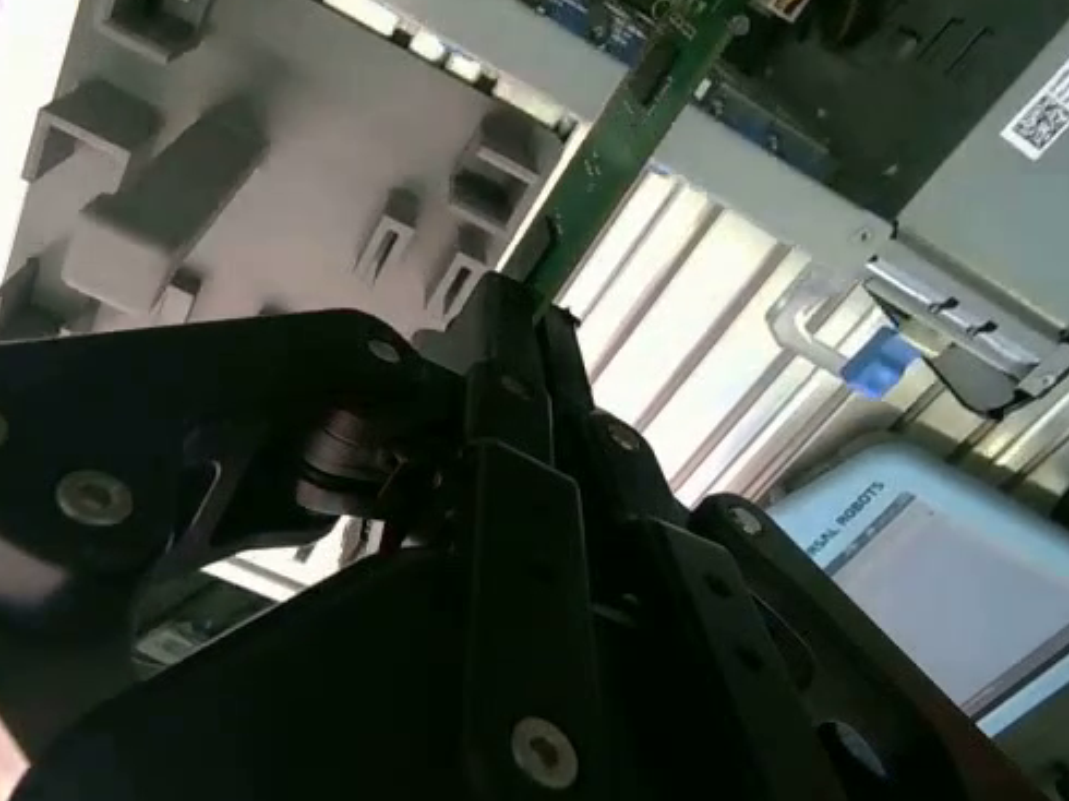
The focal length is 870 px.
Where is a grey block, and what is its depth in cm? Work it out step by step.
Pixel: (97, 116)
Edge pixels: (36, 129), (156, 132)
Size in pixels = √((156 − 36)² + (132 − 129)²) = 120 px
Actual size ≈ 4.6 cm
Distance from the camera = focal length × actual size ÷ size in pixels = 870 × 4.6 ÷ 120 = 33.3 cm
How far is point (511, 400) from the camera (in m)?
0.12
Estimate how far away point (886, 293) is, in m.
0.23
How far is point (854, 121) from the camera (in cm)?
26.3
